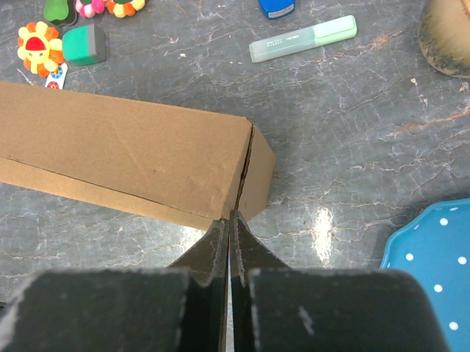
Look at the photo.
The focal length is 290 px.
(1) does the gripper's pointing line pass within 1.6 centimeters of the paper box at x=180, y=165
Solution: no
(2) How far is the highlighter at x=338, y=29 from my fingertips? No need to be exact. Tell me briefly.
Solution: 26 centimeters, roughly.
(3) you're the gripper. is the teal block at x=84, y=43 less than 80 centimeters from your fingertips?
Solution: yes
